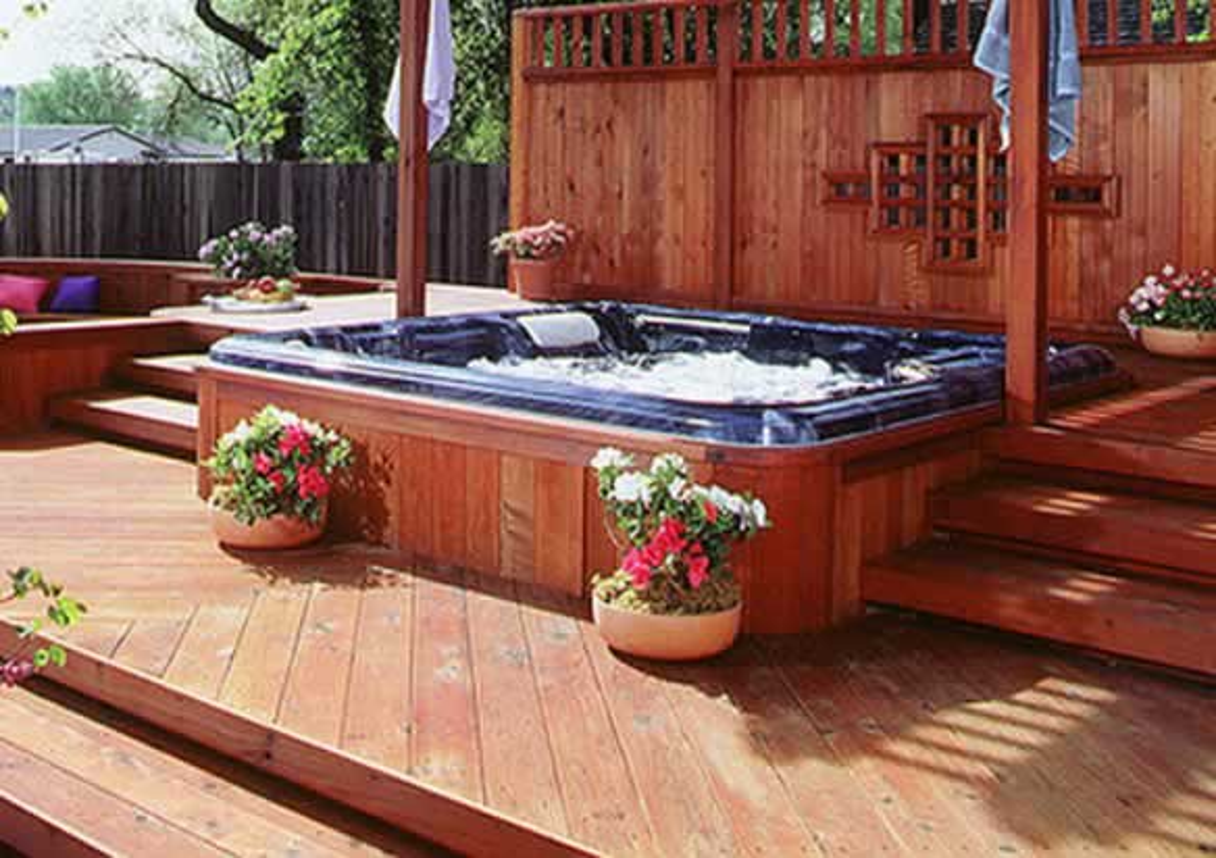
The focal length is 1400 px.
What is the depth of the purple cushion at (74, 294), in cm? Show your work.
Endpoints: (51, 294), (98, 294)
Physical span ~ 33.7 cm
Span in pixels = 98 - 51 = 47 px
Depth = focal length * physical span / span in pixels = 1400 * 33.7 / 47 = 1003.8 cm
